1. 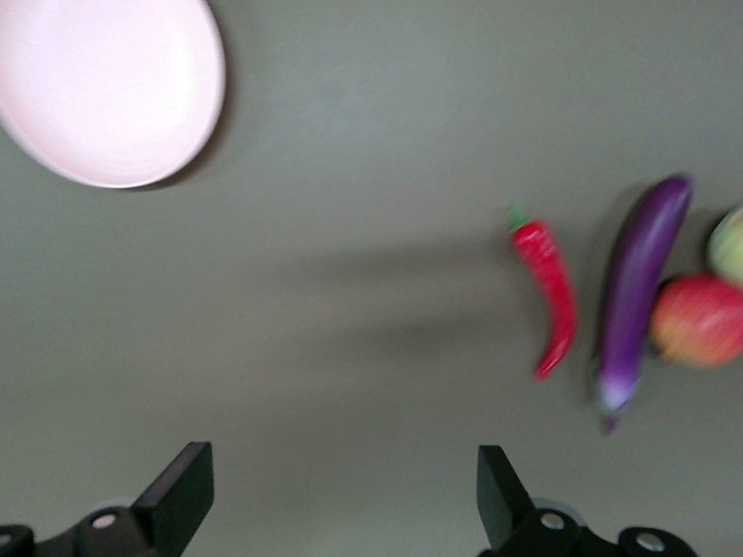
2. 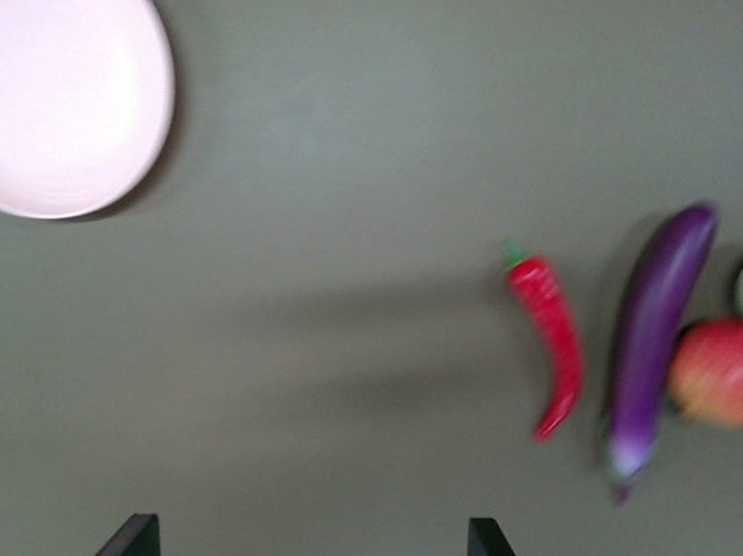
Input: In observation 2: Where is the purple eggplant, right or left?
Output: right
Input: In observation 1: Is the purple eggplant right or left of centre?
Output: right
